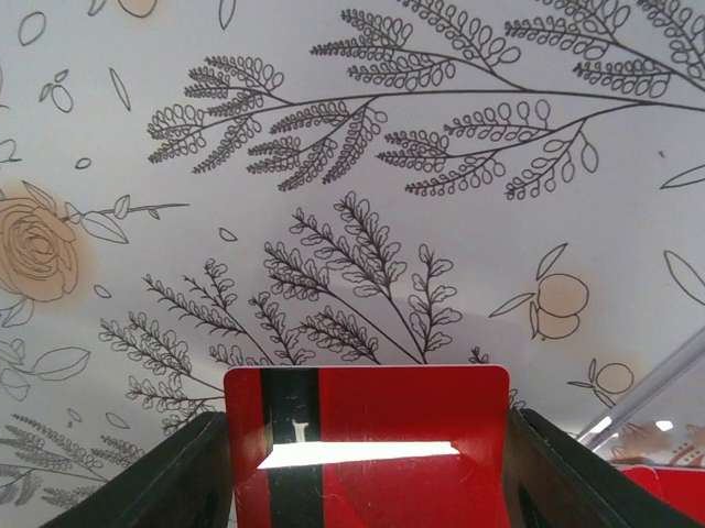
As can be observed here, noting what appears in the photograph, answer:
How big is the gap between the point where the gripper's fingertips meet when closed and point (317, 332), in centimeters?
2.4

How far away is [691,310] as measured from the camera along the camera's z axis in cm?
8.4

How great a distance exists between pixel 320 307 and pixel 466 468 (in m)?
0.044

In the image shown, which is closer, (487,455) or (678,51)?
(678,51)

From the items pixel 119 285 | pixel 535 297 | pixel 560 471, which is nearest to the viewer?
pixel 560 471

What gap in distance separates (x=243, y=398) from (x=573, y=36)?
0.285 ft

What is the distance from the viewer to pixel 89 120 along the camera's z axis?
0.329ft

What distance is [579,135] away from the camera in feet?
0.261

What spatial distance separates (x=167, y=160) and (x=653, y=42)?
91 millimetres

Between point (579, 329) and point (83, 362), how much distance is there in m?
0.118

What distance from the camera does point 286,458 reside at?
0.312ft

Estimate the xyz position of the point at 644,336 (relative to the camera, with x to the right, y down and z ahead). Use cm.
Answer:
(5.5, 1.4, 8.7)

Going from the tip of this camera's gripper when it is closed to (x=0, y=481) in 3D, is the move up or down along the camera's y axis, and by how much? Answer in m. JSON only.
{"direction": "down", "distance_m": 0.031}

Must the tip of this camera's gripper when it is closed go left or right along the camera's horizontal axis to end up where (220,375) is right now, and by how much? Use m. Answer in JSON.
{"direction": "left", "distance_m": 0.035}

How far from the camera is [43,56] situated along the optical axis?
0.323ft

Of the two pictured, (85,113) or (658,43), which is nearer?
(658,43)

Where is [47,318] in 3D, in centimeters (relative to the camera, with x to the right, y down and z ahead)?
(-7.7, 1.4, 12.0)

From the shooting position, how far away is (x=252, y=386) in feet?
0.303

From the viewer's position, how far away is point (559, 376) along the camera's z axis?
3.67 inches

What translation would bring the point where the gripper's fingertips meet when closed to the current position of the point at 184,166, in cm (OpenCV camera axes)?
(-3.9, -5.5, 0.4)

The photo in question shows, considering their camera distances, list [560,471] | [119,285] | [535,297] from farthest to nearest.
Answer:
1. [119,285]
2. [535,297]
3. [560,471]

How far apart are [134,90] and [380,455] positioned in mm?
89

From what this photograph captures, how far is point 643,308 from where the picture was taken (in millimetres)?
86

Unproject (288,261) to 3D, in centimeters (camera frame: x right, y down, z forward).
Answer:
(-1.3, -0.1, 9.9)

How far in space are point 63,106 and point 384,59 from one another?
0.069 m

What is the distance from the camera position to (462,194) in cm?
8.7

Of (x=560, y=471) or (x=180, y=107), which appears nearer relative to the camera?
(x=560, y=471)
